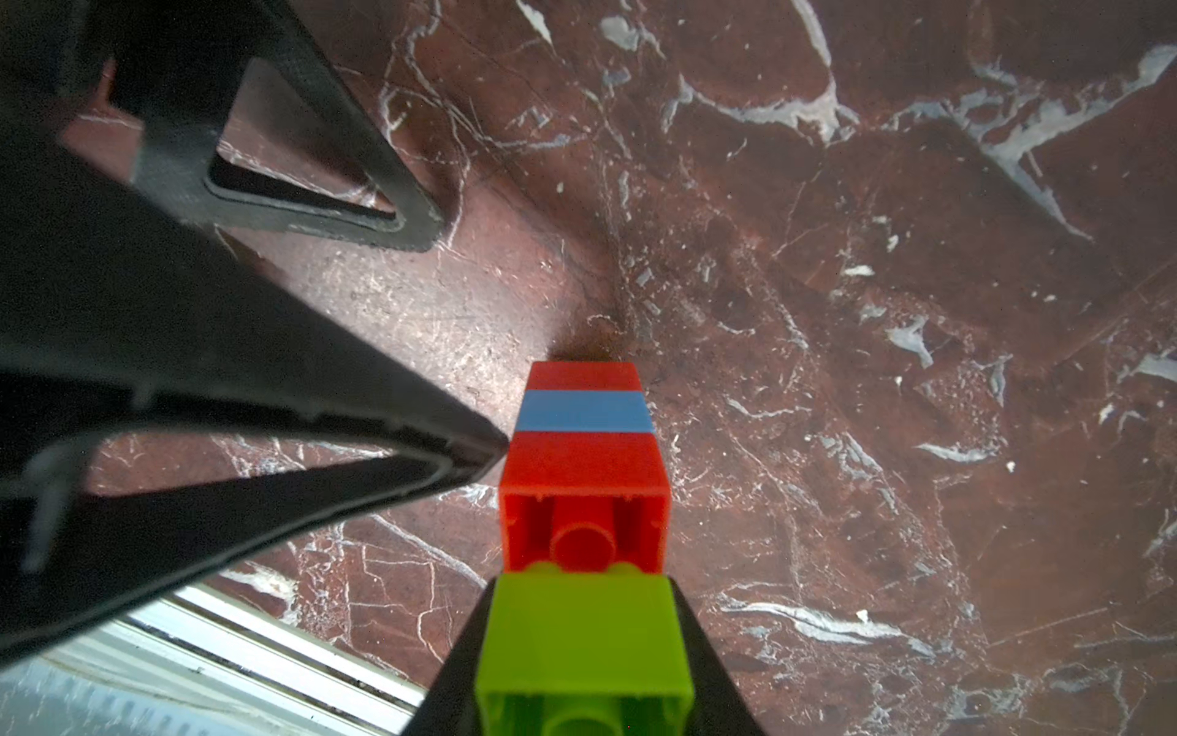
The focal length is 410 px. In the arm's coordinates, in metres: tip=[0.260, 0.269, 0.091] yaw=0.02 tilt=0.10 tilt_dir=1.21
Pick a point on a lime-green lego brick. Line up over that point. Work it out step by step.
Lime-green lego brick: pixel (582, 665)
Going straight down, the gripper lands at: (574, 404)
Gap right in the picture ≈ -0.002 m
Gap up in the picture ≈ 0.019 m, after correcting for the viewing angle (in raw pixels, the point is below the landing spot)
Picture right, in the arm's axes = (cos(yaw), sin(yaw)) = (cos(0.02), sin(0.02)) = (1.000, 0.020)
Picture up, in the arm's axes = (-sin(yaw), cos(yaw)) = (-0.020, 1.000)
Move = gap right * picture right + gap up * picture up = -0.002 * (1.000, 0.020) + 0.019 * (-0.020, 1.000) = (-0.002, 0.019) m
Goal = tip + move = (0.260, 0.269) + (-0.002, 0.019) = (0.258, 0.288) m
Distance to move = sqrt((-0.002)^2 + 0.019^2) = 0.019 m
Lined up already (within 0.02 m)? 0.019 < 0.02, so yes
